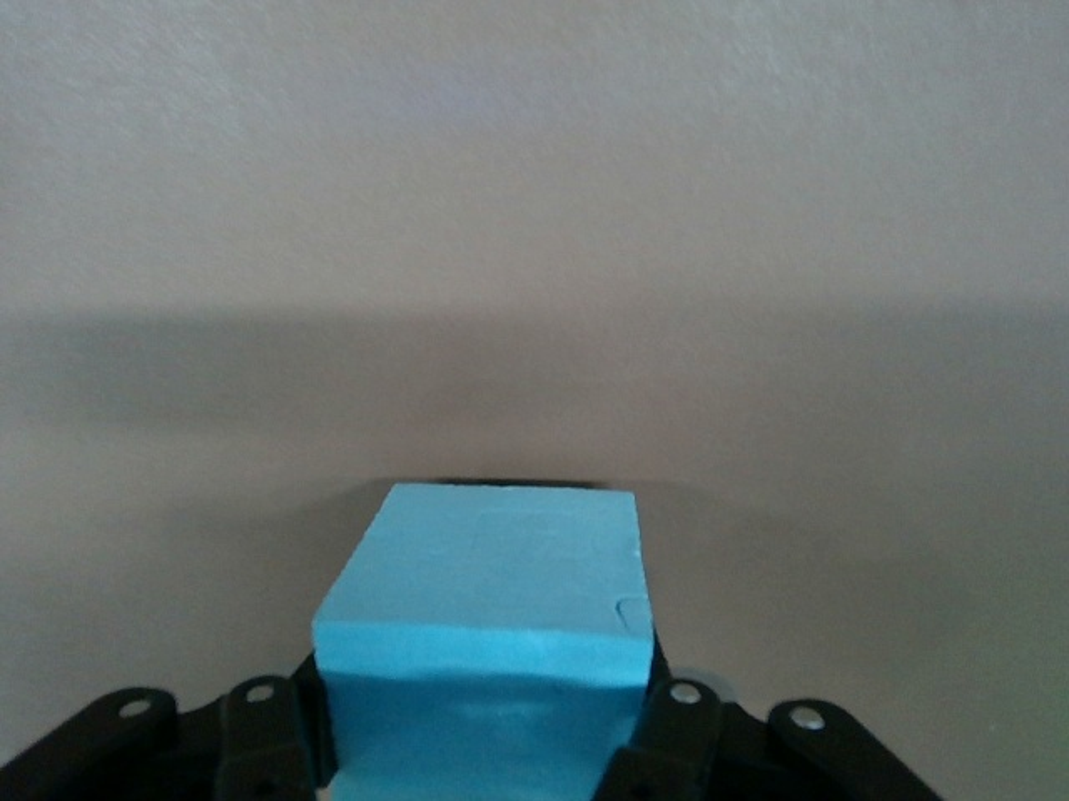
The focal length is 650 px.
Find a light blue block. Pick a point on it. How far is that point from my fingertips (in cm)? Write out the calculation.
Where the fingertips would meet: at (499, 652), depth ≈ 16.4 cm
Light blue block: at (485, 626), depth ≈ 12.0 cm
Ahead = object depth - fingertip depth = 12.0 - 16.4 = -4.4 cm
Right of the fingertips ≈ 0.0 cm
Down from the fingertips ≈ -2.2 cm
Straight-line distance = √(ahead² + right² + down²) = √((-4.4)² + 0.0² + (-2.2)²) = 4.9 cm
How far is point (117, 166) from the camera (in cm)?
15.1
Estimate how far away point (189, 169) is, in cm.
15.2
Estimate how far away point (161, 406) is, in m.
0.17
